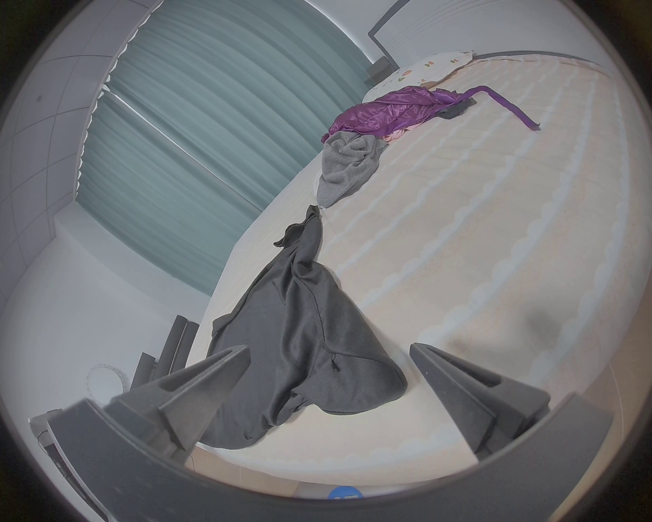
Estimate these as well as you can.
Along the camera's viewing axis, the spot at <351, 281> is 0.24 meters out.
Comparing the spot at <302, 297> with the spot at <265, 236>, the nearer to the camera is the spot at <302, 297>.
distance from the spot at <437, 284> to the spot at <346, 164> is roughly 0.34 meters
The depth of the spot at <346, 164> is 0.37 meters.
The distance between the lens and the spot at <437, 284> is 0.15 meters.
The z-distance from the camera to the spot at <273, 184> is 1.55 meters.
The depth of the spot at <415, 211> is 0.22 meters.
